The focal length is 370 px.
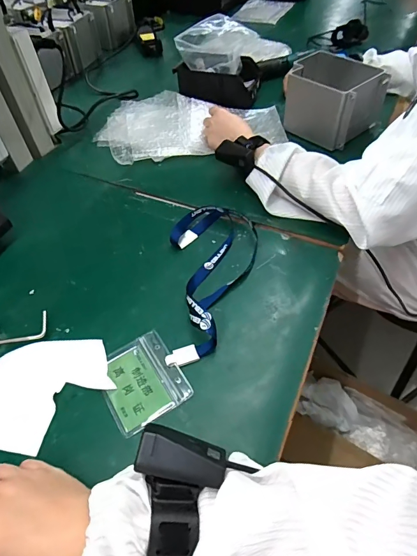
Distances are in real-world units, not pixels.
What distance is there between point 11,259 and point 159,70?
72.3 centimetres

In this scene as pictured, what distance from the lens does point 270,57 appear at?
0.891m

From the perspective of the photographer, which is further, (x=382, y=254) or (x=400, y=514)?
(x=382, y=254)

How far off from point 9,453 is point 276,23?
4.095 ft

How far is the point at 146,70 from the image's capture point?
1000mm

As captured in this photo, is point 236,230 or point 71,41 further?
point 71,41

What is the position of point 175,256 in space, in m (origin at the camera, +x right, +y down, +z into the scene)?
(-0.048, -0.032, 0.531)

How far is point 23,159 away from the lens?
67.0 cm

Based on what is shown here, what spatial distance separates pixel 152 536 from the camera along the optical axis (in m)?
0.257

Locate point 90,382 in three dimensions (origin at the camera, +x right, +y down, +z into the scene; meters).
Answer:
(-0.134, 0.119, 0.416)

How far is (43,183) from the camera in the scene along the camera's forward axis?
25.94 inches

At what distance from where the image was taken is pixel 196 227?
564 mm

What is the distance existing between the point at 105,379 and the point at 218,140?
456 millimetres

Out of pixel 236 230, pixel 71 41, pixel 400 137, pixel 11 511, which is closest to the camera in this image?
pixel 11 511

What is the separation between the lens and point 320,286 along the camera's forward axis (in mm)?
481

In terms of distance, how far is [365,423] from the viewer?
0.870 metres

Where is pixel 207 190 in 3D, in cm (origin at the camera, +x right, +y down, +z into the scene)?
(-0.2, -15.2, 63.7)

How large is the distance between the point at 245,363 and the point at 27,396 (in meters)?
0.246

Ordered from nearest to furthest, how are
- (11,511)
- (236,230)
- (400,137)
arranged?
(11,511), (400,137), (236,230)

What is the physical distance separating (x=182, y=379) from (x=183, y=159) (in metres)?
0.437

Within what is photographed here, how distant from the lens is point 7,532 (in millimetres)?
263

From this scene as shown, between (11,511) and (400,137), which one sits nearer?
(11,511)

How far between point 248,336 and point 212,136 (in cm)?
40.2
